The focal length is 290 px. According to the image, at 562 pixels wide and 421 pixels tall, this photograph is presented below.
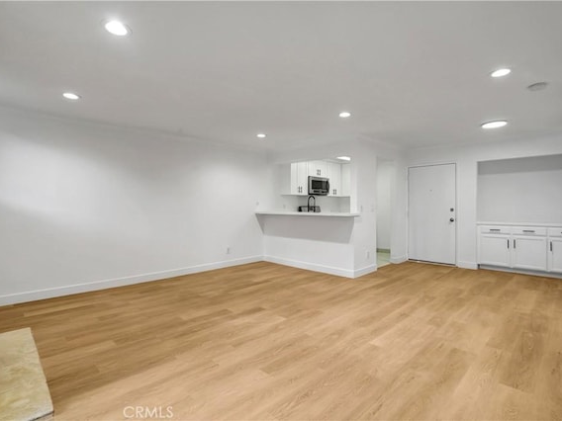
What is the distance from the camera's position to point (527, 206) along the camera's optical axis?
537 centimetres

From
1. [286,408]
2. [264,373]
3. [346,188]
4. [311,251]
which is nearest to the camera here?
[286,408]

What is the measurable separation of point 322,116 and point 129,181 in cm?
302

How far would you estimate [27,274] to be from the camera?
3584 mm

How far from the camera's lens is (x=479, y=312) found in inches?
131

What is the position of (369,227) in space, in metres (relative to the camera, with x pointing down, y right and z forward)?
(0.31, 1.58, 5.24)

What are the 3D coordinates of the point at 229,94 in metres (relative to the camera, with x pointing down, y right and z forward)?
(-1.22, -0.55, 3.04)

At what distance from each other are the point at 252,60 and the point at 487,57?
1.84m

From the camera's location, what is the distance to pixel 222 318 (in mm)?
3130

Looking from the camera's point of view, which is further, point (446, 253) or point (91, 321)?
point (446, 253)

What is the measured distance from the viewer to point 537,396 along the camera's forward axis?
1.88 metres

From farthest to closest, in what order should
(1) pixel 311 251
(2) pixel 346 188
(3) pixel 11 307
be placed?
(2) pixel 346 188 > (1) pixel 311 251 > (3) pixel 11 307

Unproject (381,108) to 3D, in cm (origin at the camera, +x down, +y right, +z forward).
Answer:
(-122, 119, 350)

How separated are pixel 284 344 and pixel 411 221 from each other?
475 centimetres

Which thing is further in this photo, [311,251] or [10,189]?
[311,251]

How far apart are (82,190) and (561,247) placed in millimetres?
7391

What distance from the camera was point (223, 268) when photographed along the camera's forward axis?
5.54m

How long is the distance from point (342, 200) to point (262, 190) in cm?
308

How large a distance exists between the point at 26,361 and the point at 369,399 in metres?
2.34

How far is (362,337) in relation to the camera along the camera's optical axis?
269cm

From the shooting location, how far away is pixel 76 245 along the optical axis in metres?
3.93

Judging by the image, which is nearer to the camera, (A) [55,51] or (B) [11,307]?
(A) [55,51]

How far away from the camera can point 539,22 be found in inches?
73.6
